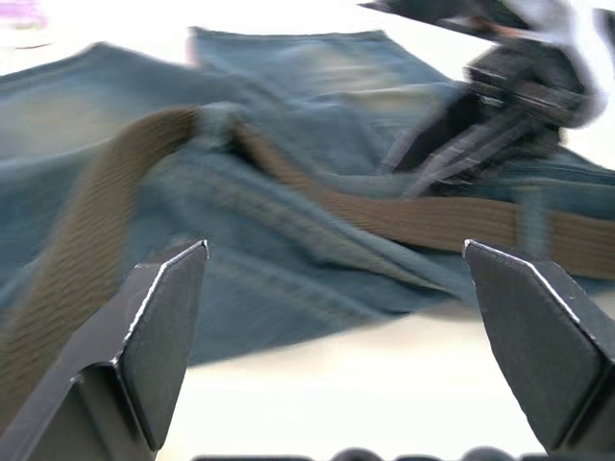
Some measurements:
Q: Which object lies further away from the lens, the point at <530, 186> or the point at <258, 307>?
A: the point at <530, 186>
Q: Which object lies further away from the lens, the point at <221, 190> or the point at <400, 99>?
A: the point at <400, 99>
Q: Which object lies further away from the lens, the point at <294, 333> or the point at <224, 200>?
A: the point at <224, 200>
